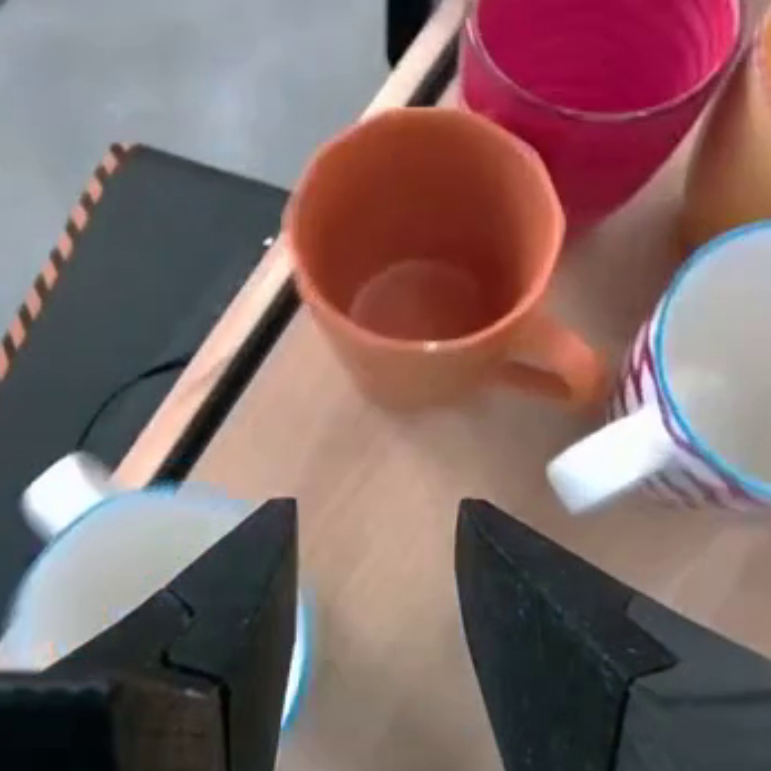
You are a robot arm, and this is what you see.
1. In which direction, rightward or leftward from the camera, would a sideways sweep of the handle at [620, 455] bring it into contact with the orange mug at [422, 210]?
leftward
2. A pointer held at the orange mug should indicate the handle. Which way in the image does it aim horizontally, right or left?
right
3. Cropping slivers off the image's lower edge, which object is lost sooner, the orange mug or the handle?
the handle
